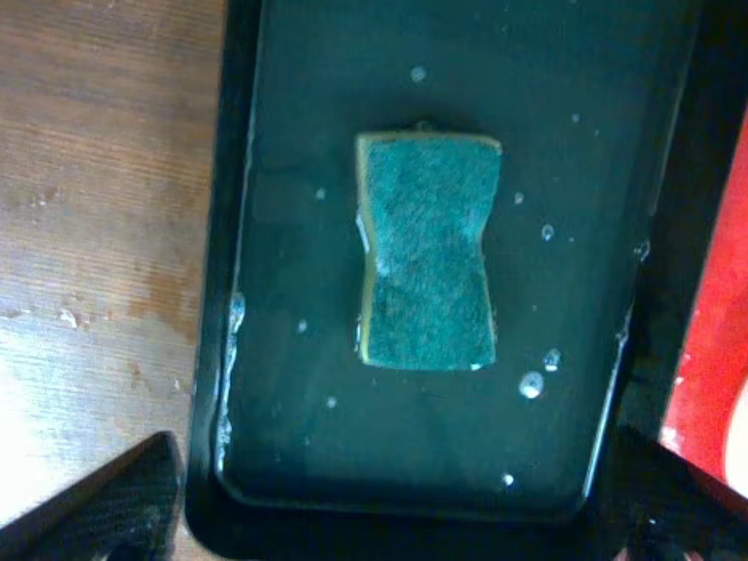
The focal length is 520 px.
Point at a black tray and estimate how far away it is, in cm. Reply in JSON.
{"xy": [330, 480], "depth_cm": 24.2}
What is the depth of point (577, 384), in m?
0.245
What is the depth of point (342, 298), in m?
0.226
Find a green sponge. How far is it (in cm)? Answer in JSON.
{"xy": [425, 171], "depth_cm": 19.4}
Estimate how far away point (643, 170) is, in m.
0.228
